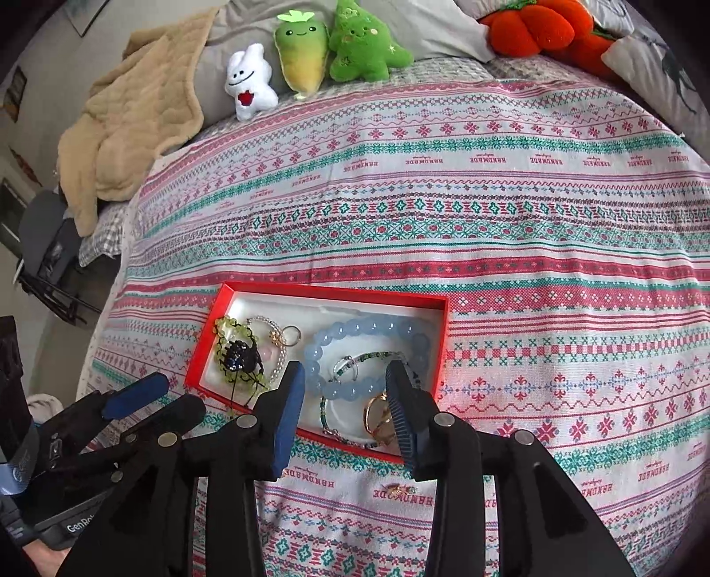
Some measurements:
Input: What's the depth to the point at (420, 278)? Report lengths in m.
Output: about 0.216 meters
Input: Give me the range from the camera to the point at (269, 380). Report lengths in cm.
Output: about 18.7 centimeters
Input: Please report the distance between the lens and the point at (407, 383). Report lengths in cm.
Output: about 10.1 centimeters
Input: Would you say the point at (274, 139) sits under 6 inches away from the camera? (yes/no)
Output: no
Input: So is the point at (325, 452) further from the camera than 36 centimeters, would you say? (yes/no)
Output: no
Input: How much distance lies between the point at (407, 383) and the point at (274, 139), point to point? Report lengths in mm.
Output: about 403 millimeters
